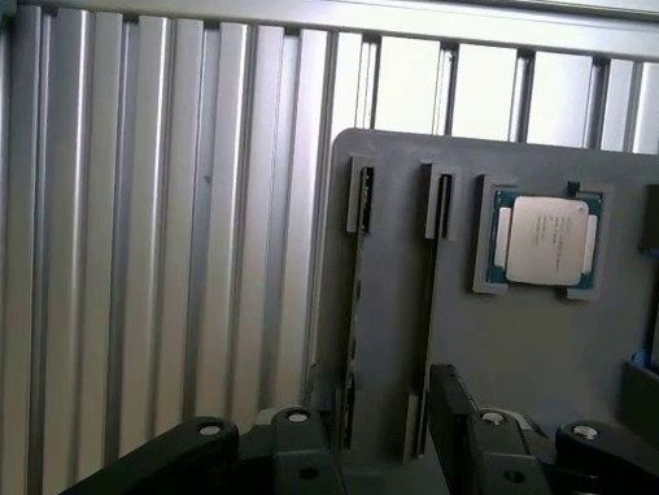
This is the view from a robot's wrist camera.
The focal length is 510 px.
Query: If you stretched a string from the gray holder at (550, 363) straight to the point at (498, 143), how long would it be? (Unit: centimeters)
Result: 11.6 cm
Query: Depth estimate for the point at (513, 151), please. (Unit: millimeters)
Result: 252 mm
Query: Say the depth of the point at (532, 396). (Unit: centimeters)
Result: 26.5 cm
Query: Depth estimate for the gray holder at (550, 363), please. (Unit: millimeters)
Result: 263 mm
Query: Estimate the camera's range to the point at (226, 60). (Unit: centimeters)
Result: 25.5 cm
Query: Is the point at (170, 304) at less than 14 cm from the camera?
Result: no
